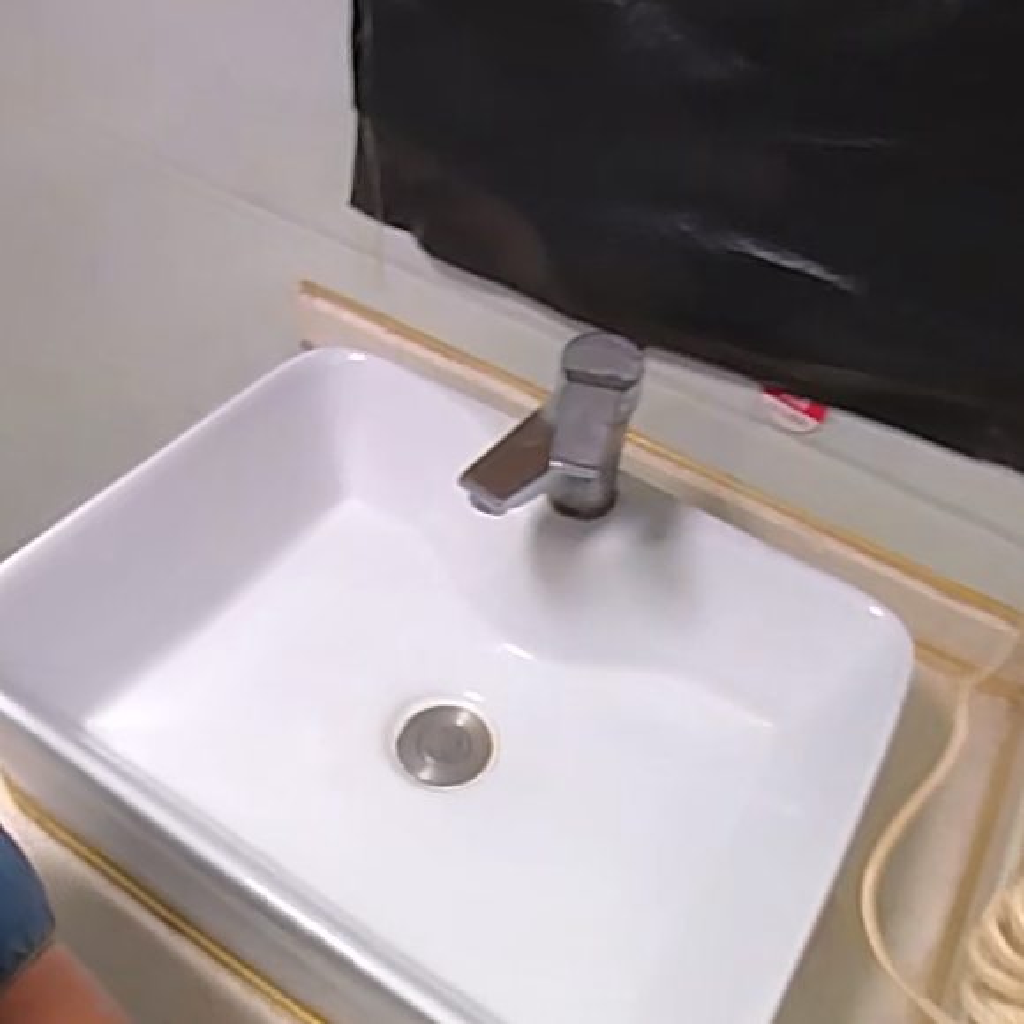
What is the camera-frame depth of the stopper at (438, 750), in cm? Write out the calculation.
Edge pixels: (395, 745), (494, 745)
Actual size across the line of sight ≈ 6.5 cm
Apparent size = 494 - 395 = 99 px
Focal length ≈ 1080 px
Distance = focal length × actual size / apparent size = 1080 × 6.5 / 99 = 70.9 cm
